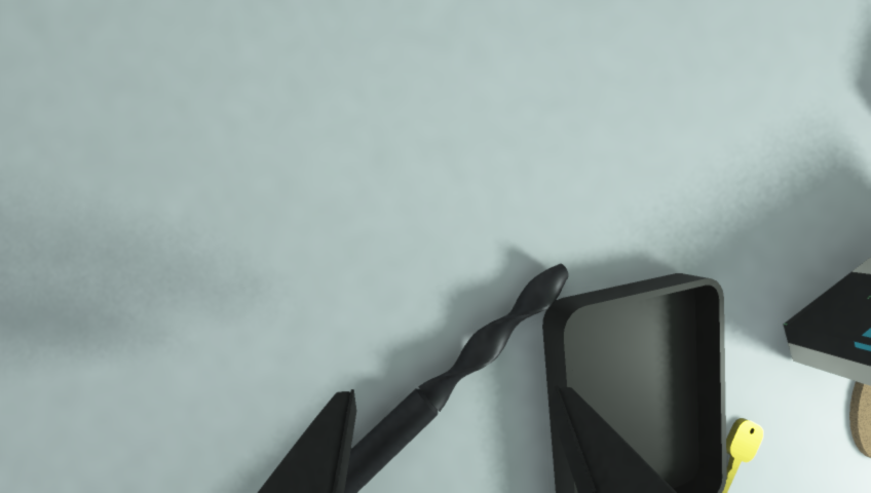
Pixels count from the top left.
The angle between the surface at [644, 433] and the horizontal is 0 deg.
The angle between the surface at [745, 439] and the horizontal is 1 deg.
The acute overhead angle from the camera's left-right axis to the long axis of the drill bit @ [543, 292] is 39 deg.
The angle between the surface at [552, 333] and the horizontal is 90 deg.
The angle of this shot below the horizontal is 71 deg.
